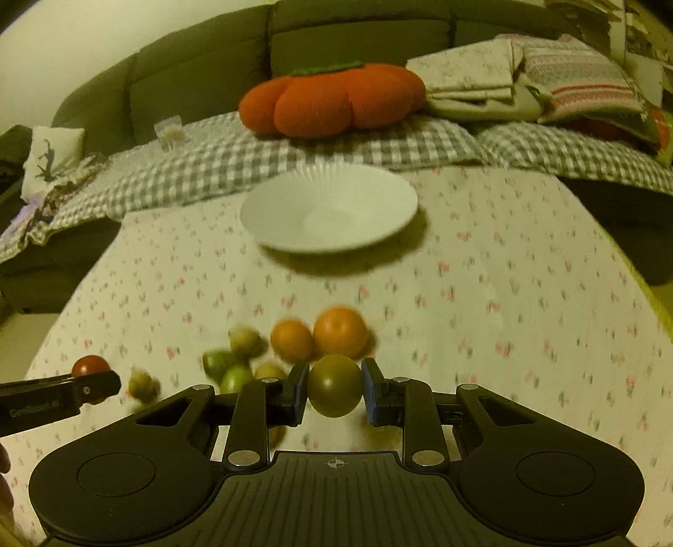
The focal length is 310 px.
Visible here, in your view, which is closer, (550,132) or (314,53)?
(550,132)

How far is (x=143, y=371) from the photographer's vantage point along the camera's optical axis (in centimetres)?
23.8

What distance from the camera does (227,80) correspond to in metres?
0.81

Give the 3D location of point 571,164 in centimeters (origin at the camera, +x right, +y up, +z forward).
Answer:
(42.7, 23.1, 42.1)

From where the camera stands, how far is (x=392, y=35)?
0.70m

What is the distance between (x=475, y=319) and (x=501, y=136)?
1.460ft

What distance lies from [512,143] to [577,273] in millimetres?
312

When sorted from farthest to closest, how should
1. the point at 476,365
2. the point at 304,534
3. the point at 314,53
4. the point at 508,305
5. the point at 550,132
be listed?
the point at 314,53, the point at 550,132, the point at 508,305, the point at 476,365, the point at 304,534

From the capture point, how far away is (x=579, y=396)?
0.18 m

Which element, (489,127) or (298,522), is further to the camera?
(489,127)

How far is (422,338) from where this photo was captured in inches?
9.73

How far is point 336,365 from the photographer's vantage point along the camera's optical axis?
0.421 feet

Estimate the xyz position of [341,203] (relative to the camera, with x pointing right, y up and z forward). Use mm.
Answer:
(4, 117, 410)

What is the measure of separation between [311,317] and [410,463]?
231mm

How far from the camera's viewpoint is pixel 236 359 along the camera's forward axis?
23.7 centimetres

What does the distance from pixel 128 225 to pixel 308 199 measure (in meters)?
0.36

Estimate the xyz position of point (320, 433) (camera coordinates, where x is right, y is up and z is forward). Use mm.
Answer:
(-12, -99, 201)

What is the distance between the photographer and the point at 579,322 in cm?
22.6

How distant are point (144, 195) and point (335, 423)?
552 millimetres

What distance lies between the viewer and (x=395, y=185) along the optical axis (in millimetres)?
382

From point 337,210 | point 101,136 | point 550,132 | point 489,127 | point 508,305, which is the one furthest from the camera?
point 101,136

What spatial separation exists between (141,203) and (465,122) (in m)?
0.70

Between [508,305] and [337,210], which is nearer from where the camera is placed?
[508,305]
